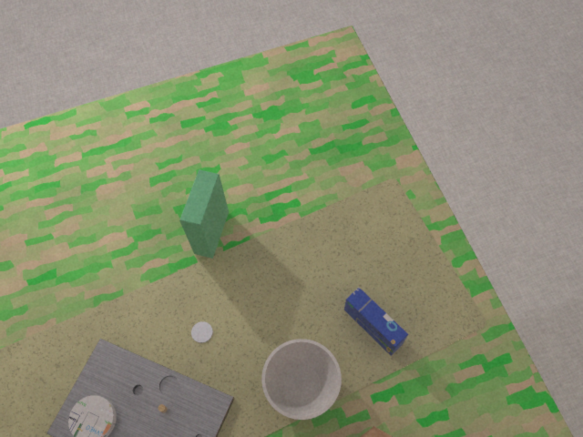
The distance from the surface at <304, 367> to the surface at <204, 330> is 12.2 centimetres.
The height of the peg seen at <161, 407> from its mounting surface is 1.1 centimetres.
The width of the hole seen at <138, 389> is 1.2 centimetres.
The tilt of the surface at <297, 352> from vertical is 26°.
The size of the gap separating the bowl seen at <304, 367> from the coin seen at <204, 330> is 8.3 centimetres.
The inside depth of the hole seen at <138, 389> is 0.8 centimetres.
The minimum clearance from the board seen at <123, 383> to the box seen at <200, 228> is 13.5 centimetres.
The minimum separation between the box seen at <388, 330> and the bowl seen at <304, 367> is 5.3 centimetres.
